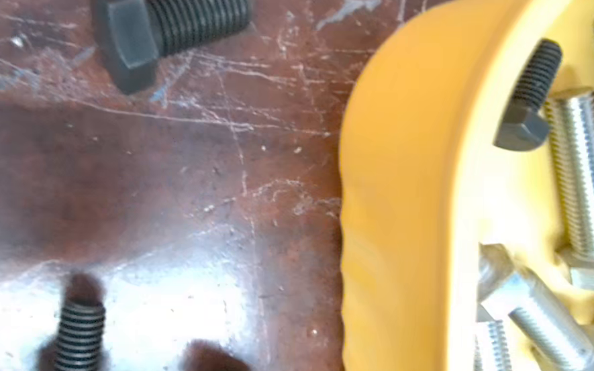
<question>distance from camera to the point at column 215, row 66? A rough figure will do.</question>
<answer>~0.13 meters</answer>
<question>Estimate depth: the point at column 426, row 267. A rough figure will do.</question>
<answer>~0.10 meters</answer>
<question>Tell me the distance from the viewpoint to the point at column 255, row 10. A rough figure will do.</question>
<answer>~0.13 meters</answer>
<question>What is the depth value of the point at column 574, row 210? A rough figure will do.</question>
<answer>~0.19 meters</answer>
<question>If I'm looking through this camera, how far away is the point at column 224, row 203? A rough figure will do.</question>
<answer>~0.14 meters</answer>
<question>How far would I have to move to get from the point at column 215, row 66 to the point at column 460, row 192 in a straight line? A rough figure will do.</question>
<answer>~0.08 meters</answer>
